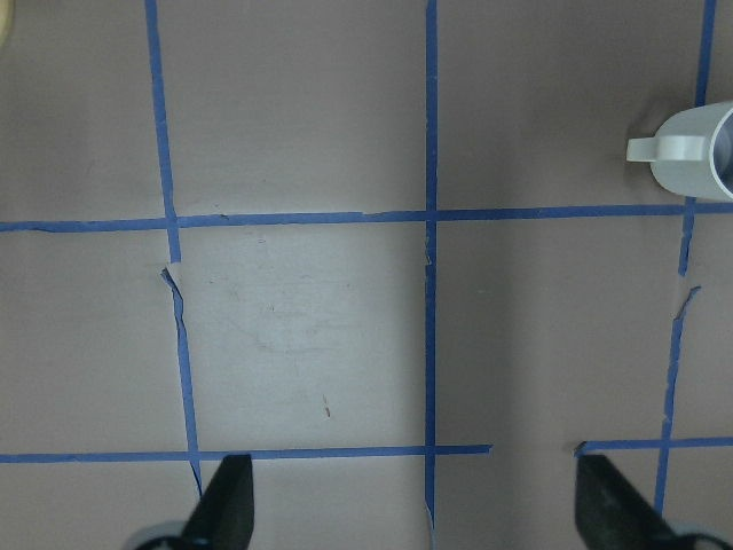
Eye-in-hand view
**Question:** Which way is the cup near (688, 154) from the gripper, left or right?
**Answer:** Right

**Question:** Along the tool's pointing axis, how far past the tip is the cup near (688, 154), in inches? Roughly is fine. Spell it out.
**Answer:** Ten inches

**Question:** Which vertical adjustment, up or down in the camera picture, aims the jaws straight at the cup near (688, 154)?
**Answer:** Up

